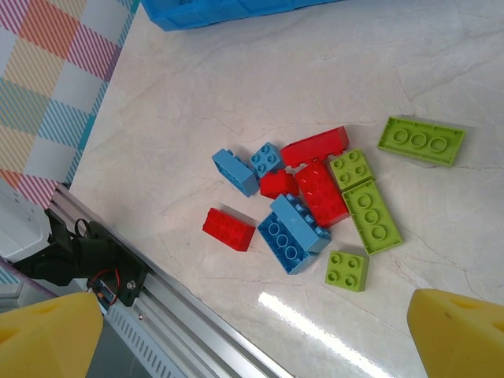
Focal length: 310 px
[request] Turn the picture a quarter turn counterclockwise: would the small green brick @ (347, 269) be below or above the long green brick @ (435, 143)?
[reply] Below.
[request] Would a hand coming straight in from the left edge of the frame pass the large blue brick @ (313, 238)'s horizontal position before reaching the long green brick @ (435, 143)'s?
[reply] Yes.
